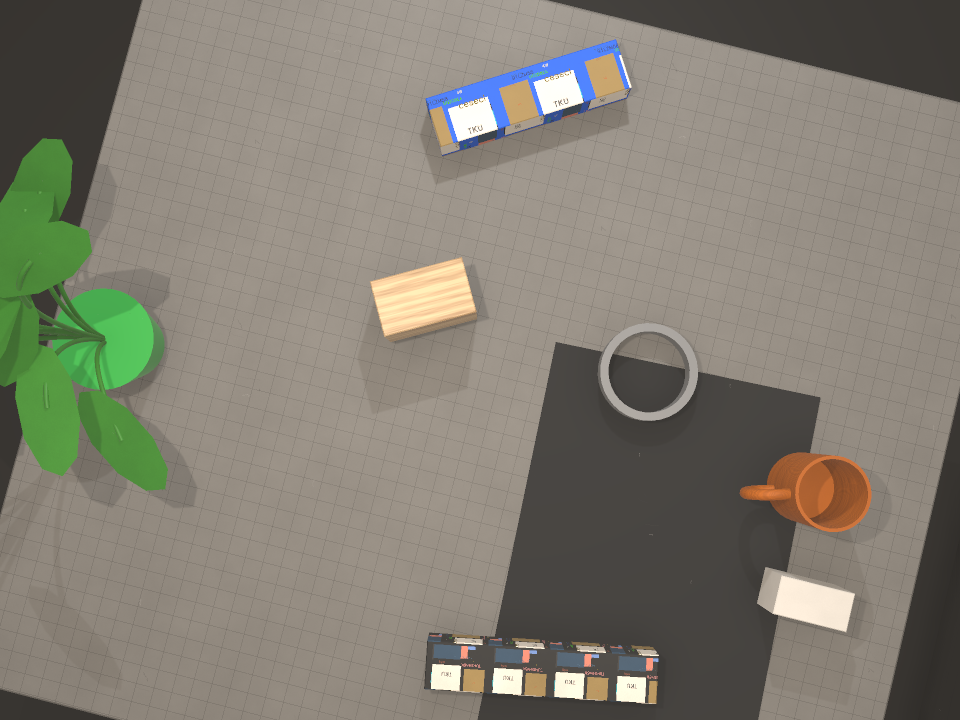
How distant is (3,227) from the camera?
0.852 metres

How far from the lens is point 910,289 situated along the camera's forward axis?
1.073 meters

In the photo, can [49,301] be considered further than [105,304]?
Yes

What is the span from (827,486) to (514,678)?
1.132 ft

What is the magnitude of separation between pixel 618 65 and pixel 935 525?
1037 millimetres

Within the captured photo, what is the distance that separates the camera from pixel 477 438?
1067 mm

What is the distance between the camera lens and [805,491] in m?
1.057

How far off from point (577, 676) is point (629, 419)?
0.242m

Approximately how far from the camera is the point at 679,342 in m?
1.045

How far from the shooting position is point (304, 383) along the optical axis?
1070 mm

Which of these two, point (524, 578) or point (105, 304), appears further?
point (524, 578)

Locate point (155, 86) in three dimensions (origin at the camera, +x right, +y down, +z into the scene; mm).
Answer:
(-315, -266, 1086)

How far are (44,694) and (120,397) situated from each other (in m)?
0.288

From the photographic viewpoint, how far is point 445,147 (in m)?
1.050

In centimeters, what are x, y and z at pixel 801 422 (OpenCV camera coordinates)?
(30.6, 6.0, 106.5)

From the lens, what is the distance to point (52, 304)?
175.1cm

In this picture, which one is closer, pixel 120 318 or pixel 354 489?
pixel 120 318
